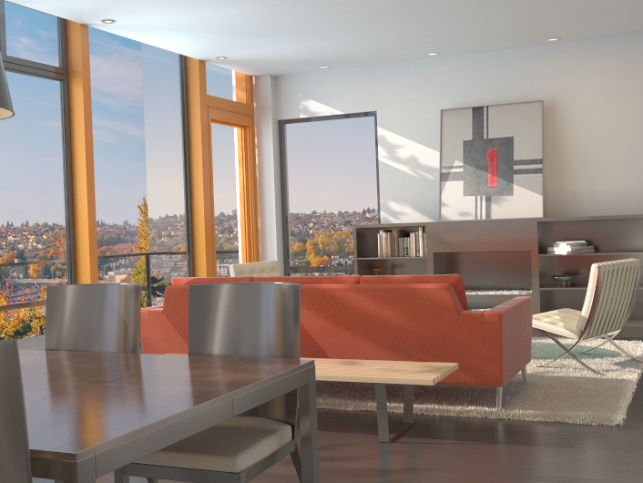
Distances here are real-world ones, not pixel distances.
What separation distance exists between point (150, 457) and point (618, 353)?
486cm

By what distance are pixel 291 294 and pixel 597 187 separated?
6.82 metres

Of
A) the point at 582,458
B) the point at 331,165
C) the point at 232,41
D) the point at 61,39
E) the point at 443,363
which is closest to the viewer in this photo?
the point at 582,458

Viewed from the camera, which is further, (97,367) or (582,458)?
(582,458)

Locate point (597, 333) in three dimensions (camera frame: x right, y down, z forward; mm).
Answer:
(2046, 687, 5928)

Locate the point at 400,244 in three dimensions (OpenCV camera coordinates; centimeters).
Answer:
(92, 4, 938)

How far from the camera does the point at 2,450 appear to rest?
5.52ft

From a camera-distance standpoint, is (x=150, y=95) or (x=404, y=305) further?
(x=150, y=95)

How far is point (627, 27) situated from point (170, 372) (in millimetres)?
7345

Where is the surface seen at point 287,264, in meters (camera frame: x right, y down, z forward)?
(-0.45, 0.31, 10.69)

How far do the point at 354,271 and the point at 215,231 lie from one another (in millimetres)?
1779

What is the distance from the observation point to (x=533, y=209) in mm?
8905

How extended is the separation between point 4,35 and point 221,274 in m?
3.94

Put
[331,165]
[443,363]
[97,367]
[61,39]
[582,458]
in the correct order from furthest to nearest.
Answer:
[331,165]
[61,39]
[443,363]
[582,458]
[97,367]

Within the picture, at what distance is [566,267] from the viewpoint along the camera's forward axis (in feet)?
29.4

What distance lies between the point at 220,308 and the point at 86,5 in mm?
4819

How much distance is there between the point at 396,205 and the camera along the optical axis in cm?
996

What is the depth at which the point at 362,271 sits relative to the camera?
31.6 feet

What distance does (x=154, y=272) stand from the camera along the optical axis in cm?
890

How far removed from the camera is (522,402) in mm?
4958

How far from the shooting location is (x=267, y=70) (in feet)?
33.5

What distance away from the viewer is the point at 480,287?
8.88 meters

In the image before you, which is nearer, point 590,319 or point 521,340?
point 521,340
